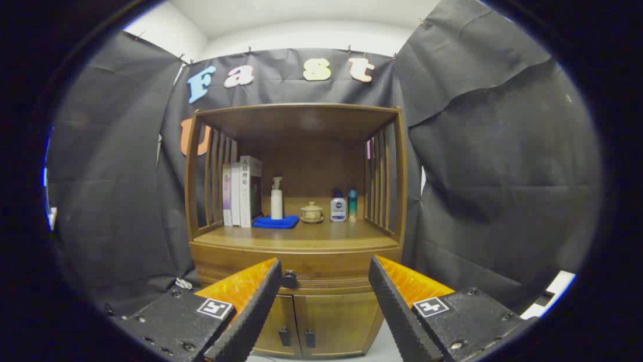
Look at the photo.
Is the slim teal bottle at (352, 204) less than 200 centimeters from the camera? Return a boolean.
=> true
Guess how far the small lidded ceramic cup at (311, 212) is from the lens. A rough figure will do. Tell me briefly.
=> 68 centimeters from the camera.
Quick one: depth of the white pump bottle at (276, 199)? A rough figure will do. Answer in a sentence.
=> The camera is 70 centimeters from the white pump bottle at (276, 199).
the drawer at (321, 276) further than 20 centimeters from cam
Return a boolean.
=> true
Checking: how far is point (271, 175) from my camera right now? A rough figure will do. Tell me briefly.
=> 75 centimeters from the camera.
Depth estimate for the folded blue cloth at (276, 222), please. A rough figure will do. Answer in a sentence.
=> The depth is 61 centimeters.
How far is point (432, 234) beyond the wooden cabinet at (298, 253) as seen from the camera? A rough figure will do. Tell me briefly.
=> Around 48 centimeters, I think.
